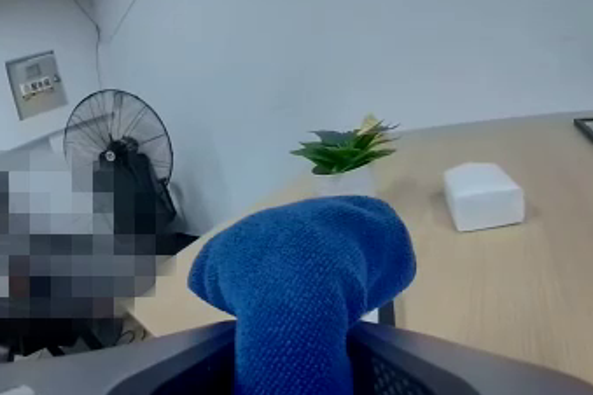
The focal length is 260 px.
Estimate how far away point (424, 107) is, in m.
0.92
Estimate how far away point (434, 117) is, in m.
0.91
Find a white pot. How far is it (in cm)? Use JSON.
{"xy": [357, 182], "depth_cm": 39.5}
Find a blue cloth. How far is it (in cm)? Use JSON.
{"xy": [299, 273], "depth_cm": 7.8}
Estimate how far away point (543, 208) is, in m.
0.29
